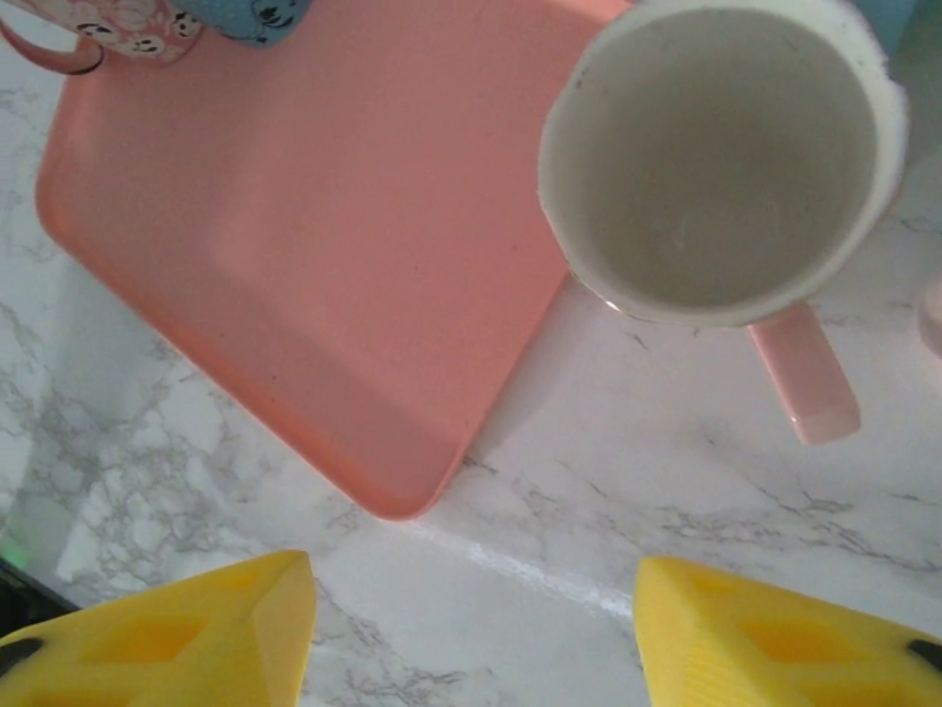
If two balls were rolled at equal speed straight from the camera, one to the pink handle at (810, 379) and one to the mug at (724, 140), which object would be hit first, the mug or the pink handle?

the pink handle

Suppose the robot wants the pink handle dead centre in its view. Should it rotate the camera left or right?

right

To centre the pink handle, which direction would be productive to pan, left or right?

right

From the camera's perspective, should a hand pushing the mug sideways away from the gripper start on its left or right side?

left

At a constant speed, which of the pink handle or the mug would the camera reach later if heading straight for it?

the mug

